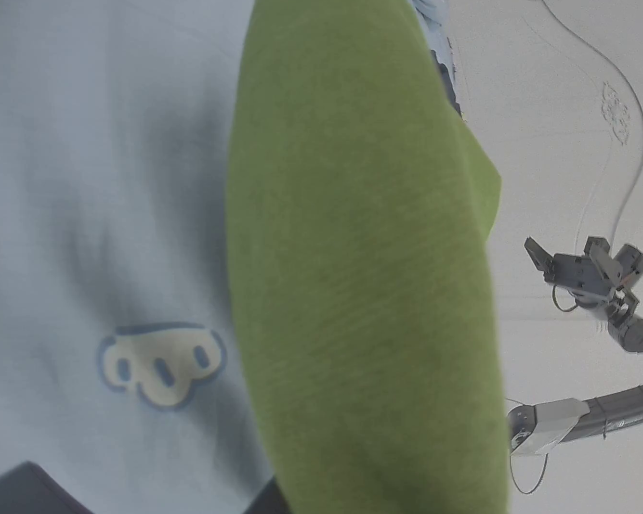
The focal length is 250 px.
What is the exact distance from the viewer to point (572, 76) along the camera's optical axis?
453 millimetres

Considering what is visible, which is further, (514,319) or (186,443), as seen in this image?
(514,319)

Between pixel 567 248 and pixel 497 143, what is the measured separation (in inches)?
16.59

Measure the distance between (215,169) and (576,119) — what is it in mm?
998

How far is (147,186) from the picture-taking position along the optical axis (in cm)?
9.2

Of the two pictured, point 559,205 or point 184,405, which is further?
point 559,205

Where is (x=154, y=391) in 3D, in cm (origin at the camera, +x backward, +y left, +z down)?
(-8.8, 7.1, 5.3)

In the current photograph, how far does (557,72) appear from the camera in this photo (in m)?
0.486

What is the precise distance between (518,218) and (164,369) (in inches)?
35.41

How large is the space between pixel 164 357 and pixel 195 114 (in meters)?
0.107

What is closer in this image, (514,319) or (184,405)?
(184,405)

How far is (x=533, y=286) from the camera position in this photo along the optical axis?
2.010ft

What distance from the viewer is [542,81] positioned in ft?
1.734

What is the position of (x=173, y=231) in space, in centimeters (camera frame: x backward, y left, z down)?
(-10.1, 6.3, -1.1)

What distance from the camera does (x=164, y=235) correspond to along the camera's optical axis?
0.322 ft

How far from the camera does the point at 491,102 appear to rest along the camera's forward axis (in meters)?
0.663

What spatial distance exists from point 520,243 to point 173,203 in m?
0.875

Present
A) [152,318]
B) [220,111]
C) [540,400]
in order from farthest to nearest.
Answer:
[540,400]
[220,111]
[152,318]

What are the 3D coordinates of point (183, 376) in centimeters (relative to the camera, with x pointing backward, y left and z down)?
(-9.8, 6.2, 5.1)

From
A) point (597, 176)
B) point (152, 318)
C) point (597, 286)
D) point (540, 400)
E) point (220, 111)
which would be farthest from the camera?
point (540, 400)

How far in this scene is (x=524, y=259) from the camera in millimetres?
631

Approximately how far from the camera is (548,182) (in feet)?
1.855

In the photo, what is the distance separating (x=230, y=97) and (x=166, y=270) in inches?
3.62
